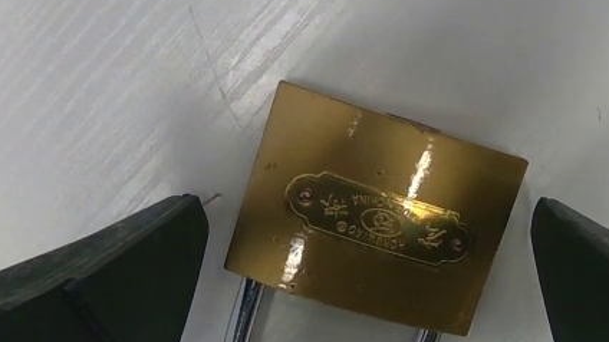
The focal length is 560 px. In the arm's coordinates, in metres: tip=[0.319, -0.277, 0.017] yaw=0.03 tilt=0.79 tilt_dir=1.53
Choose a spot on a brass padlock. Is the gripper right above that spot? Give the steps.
Brass padlock: at (375, 214)
Going straight down, the gripper lands at: (366, 206)
Gap right in the image ≈ 0.002 m
Gap up in the image ≈ 0.000 m
Image right, in the arm's axes = (cos(yaw), sin(yaw)) = (cos(0.03), sin(0.03)) = (1.000, 0.030)
Image up, in the arm's axes = (-sin(yaw), cos(yaw)) = (-0.030, 1.000)
Move = gap right × image right + gap up × image up = 0.002 × (1.000, 0.030) + 0.000 × (-0.030, 1.000) = (0.002, 0.000) m
Goal = tip + move = (0.319, -0.277) + (0.002, 0.000) = (0.321, -0.277) m
Length of the move = √(0.002² + 0.000²) = 0.002 m
Lined up (within 0.02 m)? 0.002 < 0.02, so yes
